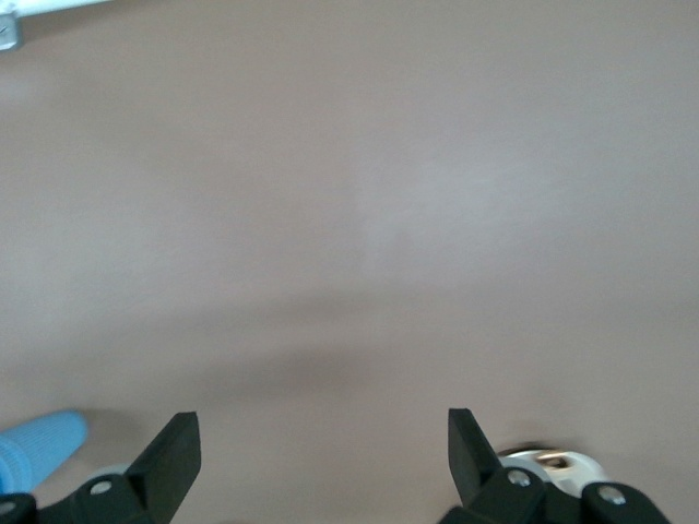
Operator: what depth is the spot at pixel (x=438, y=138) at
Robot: Looks like 19.5 inches.
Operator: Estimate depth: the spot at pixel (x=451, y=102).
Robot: The camera is 19.3 inches from the spot at pixel (x=451, y=102).
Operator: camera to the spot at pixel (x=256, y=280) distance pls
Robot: That's 20.7 inches.
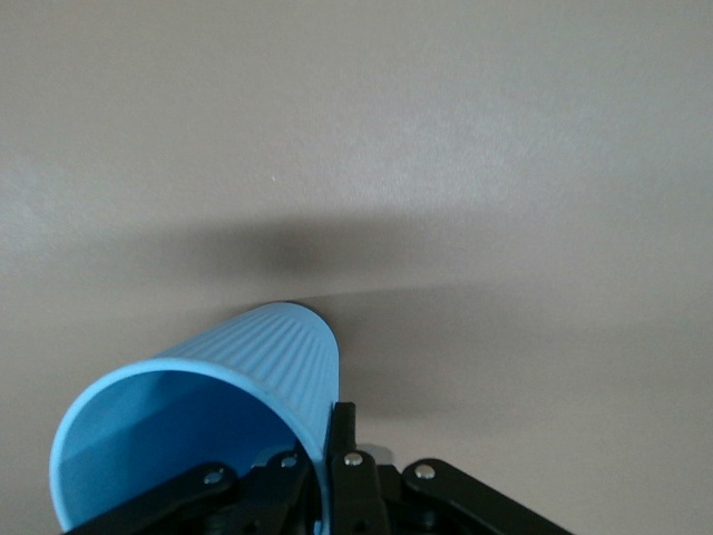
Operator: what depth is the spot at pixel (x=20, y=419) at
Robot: Looks like 9.6 inches.
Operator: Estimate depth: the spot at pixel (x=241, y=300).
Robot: The camera is 9.0 inches from the spot at pixel (x=241, y=300).
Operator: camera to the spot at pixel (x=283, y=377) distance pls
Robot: That's 5.2 inches.
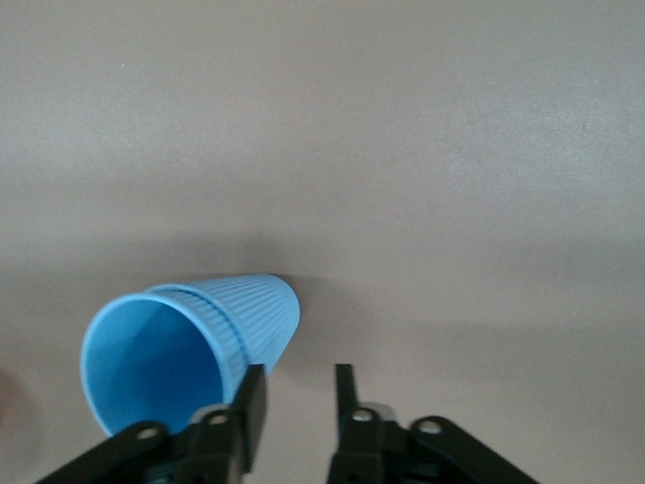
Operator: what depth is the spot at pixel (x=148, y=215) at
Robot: Looks like 12.1 inches.
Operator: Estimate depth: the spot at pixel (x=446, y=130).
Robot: The camera is 10.7 inches from the spot at pixel (x=446, y=130).
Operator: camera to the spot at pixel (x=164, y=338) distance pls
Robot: That's 8.7 inches.
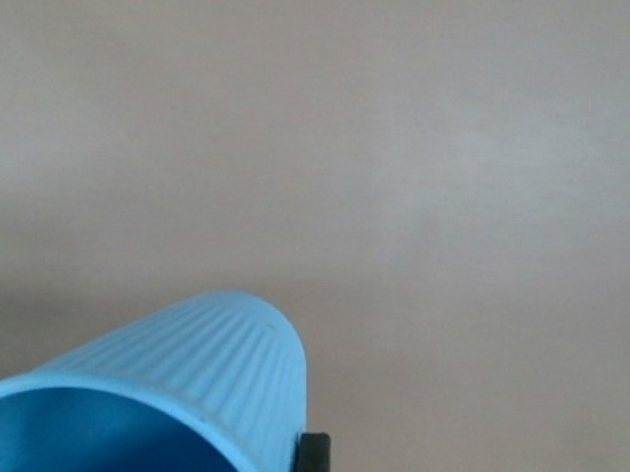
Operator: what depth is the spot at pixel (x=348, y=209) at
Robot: Looks like 22.6 inches.
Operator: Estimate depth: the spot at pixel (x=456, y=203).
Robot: The camera is 22.2 inches from the spot at pixel (x=456, y=203).
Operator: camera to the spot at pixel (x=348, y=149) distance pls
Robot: That's 22.5 inches.
